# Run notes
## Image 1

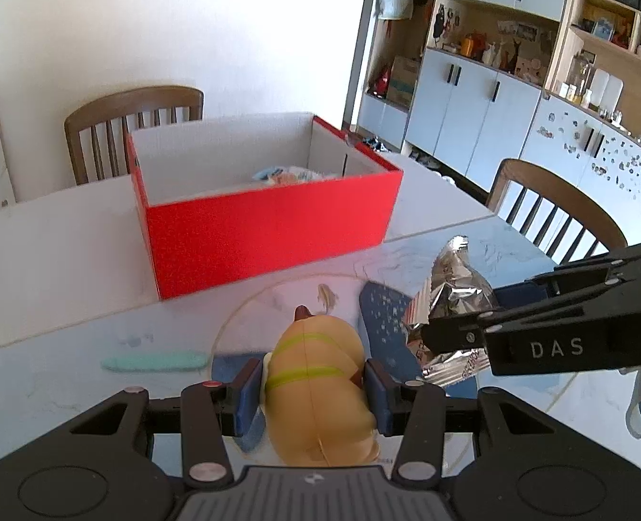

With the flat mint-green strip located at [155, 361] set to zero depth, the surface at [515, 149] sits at 162.3 centimetres.
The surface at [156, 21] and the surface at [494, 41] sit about 233.6 centimetres from each other.
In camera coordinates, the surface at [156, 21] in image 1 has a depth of 81.3 centimetres.
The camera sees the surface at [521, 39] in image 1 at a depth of 185.0 centimetres.
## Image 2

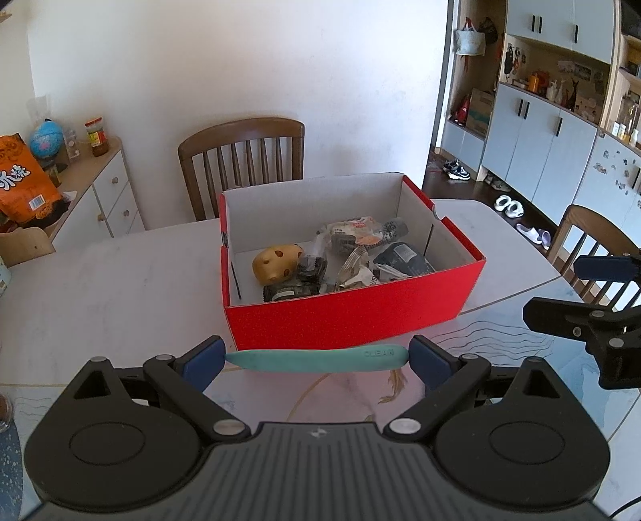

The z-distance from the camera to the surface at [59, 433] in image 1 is 5.7 centimetres.
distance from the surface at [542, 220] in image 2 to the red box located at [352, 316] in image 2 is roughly 241.0 centimetres
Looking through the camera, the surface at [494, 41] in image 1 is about 203.2 centimetres away.
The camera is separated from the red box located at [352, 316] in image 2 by 28.8 centimetres.
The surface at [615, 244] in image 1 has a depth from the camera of 69.3 centimetres.
